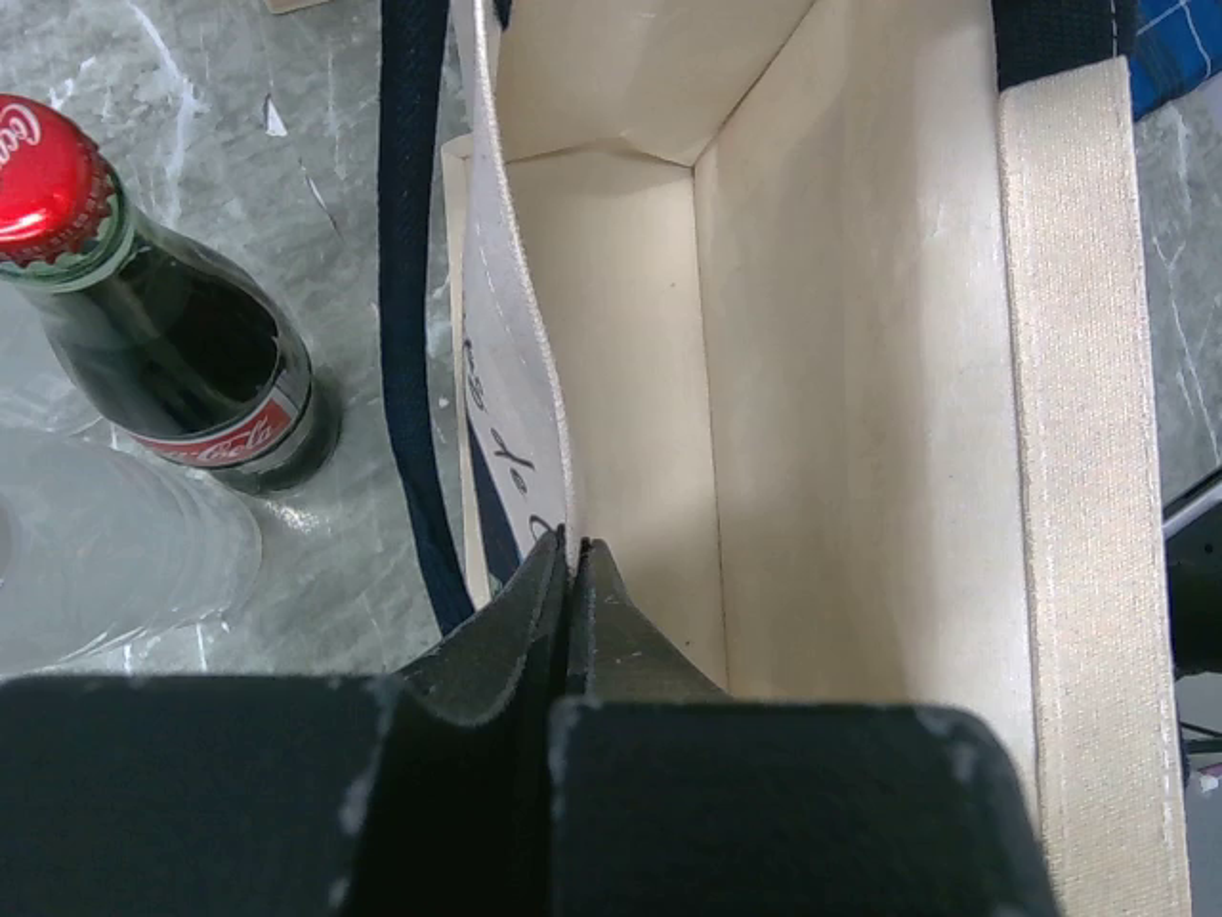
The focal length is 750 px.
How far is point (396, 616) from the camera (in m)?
0.355
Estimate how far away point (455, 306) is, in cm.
37.3
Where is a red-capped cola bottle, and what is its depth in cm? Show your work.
Location: (184, 354)
Opposite edges: (74, 380), (194, 241)
Size in pixels = sqrt((194 - 74)^2 + (380 - 241)^2) = 184 px
Physical size: about 4.4 cm
Distance = focal length * physical size / size in pixels = 750 * 4.4 / 184 = 17.9 cm
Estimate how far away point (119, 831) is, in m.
0.030
